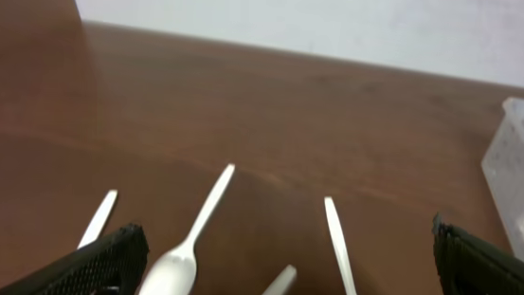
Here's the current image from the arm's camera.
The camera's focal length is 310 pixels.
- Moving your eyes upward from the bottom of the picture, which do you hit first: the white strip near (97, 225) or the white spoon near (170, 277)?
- the white spoon
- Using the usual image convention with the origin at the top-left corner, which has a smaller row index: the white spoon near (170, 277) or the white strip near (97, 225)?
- the white strip
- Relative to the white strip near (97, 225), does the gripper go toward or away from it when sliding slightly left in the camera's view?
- toward
